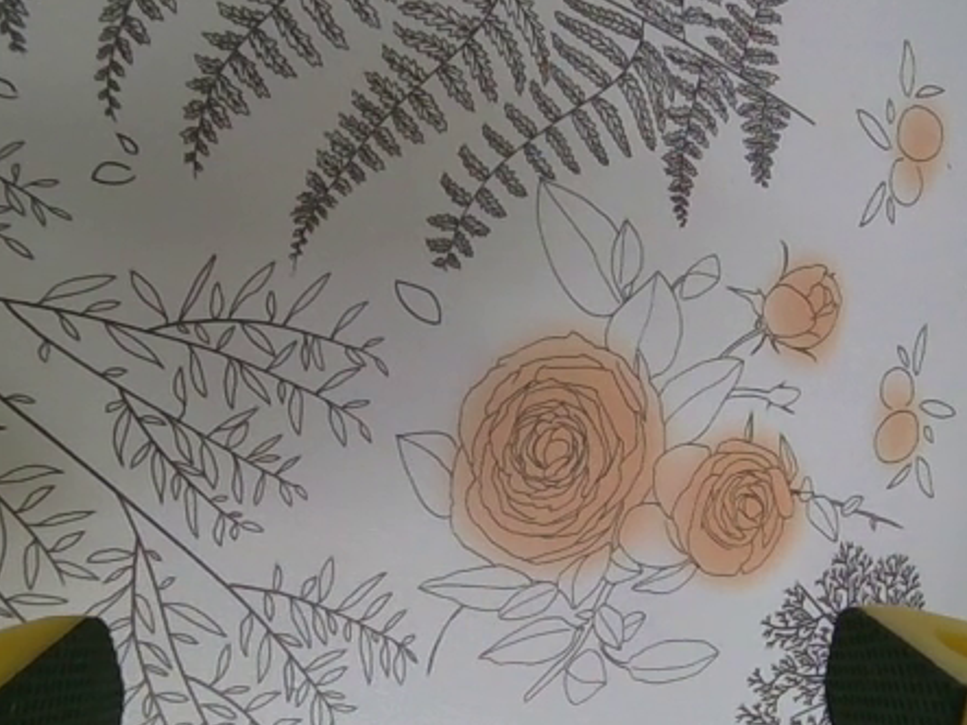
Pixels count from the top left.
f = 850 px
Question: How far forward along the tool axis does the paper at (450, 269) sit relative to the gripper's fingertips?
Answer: 0.054 m.

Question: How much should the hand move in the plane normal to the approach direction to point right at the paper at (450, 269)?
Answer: 0.003 m left and 0.024 m up.

